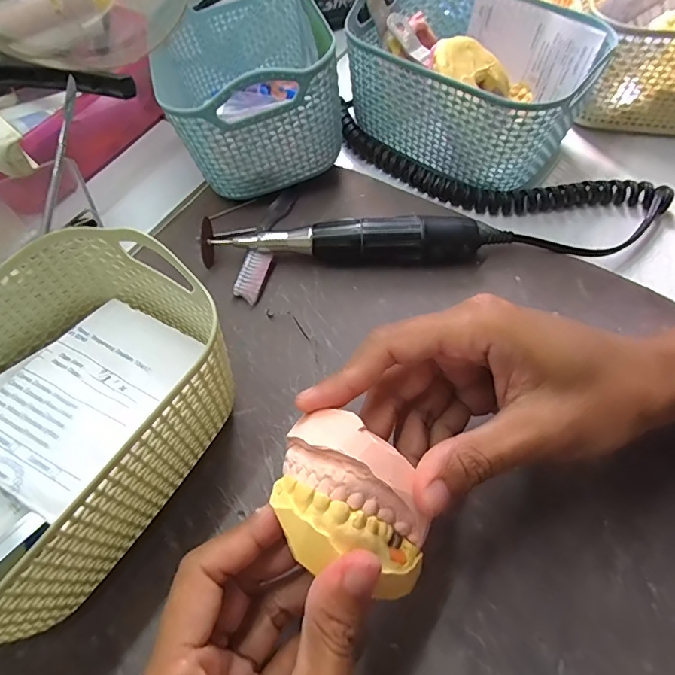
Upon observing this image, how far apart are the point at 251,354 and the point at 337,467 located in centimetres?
12.7

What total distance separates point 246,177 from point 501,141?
168mm

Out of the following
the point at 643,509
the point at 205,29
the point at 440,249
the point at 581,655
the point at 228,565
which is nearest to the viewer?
the point at 228,565

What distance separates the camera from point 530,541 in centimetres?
23.6

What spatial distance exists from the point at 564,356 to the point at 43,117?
14.11 inches

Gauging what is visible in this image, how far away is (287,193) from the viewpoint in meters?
0.344

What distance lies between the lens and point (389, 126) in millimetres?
352

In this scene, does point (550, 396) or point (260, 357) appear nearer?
point (550, 396)

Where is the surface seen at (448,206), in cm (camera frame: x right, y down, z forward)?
(8.1, -9.6, 34.8)

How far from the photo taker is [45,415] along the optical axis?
0.221 metres

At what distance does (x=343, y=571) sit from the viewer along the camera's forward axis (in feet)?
0.535

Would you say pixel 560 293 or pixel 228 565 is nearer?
pixel 228 565

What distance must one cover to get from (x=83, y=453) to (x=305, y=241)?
174 millimetres

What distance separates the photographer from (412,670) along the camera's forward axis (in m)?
0.213

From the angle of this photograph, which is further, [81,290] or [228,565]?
[81,290]

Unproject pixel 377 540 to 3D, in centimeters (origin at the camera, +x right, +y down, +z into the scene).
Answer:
(1.5, 7.6, 18.2)

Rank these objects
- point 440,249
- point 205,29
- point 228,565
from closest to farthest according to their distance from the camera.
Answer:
1. point 228,565
2. point 440,249
3. point 205,29

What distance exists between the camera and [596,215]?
0.343m

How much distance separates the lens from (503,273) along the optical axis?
0.315 m

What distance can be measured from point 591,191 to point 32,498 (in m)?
0.380

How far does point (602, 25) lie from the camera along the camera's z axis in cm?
31.6

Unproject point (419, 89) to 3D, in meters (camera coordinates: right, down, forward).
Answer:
(0.054, -0.163, 0.310)

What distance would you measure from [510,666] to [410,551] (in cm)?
7.6
